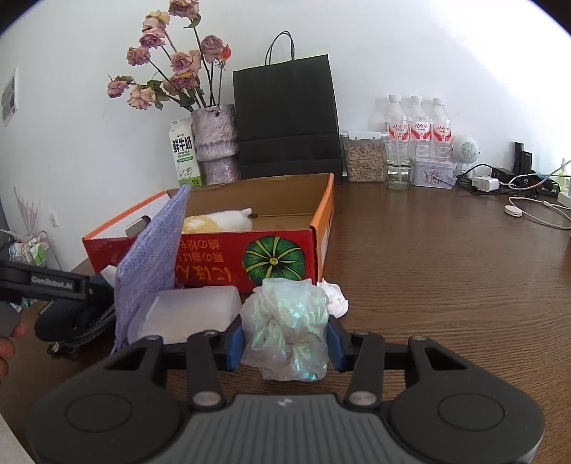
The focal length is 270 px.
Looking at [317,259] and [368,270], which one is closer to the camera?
[317,259]

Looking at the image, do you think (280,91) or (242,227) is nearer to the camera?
(242,227)

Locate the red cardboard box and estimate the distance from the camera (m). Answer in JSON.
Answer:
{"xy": [214, 257], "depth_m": 0.250}

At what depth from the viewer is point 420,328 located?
19.6 centimetres

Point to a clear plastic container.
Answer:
(185, 314)

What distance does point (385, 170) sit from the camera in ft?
1.933

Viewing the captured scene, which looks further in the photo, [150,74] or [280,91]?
[150,74]

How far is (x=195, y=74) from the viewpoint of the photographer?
0.502 m

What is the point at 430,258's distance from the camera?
28.7 centimetres

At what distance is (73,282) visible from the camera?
165 millimetres

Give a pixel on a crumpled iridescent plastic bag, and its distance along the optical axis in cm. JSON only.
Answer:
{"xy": [285, 324], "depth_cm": 11.6}

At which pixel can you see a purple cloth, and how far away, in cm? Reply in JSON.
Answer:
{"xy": [153, 265], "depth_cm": 19.0}

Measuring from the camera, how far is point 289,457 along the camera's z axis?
0.124 feet

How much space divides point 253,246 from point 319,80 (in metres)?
0.495

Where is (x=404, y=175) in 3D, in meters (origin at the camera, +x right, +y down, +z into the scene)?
(0.269, -0.186, 0.541)

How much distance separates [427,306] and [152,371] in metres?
0.228

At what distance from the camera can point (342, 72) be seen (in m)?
0.576

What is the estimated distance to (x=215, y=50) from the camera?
46.2 cm

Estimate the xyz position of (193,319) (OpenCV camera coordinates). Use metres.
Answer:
(-0.068, 0.045, 0.183)

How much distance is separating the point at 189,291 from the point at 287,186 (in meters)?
0.278

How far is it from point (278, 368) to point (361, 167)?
0.584 meters
